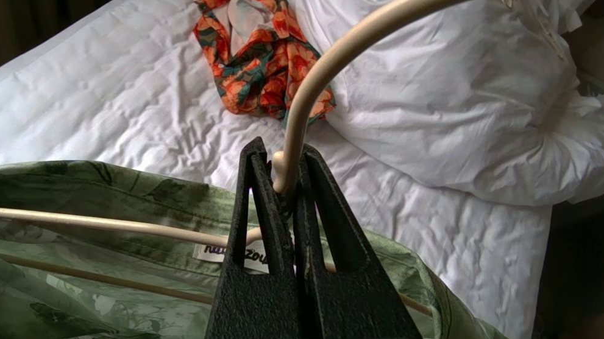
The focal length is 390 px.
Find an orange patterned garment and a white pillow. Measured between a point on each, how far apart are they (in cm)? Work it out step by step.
Orange patterned garment: pixel (260, 49), depth ≈ 82.2 cm
White pillow: pixel (445, 86), depth ≈ 76.3 cm
Difference in the image plane ≈ 37.2 cm
Depth difference = 82.2 - 76.3 = 5.9 cm
Straight-line distance = √(difference in the image plane² + depth difference²) = √(37.2² + 5.9²) = 37.7 cm
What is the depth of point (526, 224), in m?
0.899
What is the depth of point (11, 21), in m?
1.361
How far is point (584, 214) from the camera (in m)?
1.408
